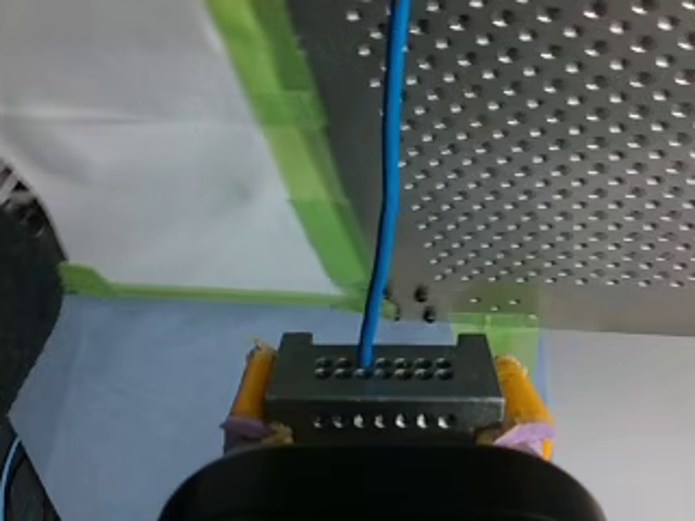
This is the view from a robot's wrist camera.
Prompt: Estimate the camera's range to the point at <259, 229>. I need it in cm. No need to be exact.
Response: 49 cm

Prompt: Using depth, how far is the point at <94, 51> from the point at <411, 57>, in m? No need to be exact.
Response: 0.19 m

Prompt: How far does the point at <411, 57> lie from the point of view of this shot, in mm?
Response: 331 mm

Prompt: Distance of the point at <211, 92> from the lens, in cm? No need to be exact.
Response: 39 cm

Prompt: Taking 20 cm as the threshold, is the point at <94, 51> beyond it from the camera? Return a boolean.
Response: true

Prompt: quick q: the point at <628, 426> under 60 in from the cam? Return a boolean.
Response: true

